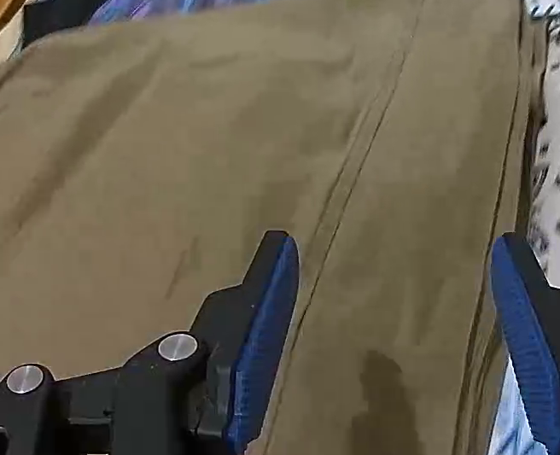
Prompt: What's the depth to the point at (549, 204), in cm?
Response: 22.8cm

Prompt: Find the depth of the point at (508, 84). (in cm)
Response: 23.3cm

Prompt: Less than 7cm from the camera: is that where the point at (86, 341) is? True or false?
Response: False

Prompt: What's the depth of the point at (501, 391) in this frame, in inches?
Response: 7.4in

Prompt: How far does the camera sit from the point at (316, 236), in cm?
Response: 19.2cm

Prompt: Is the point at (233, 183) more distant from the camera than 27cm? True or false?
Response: False

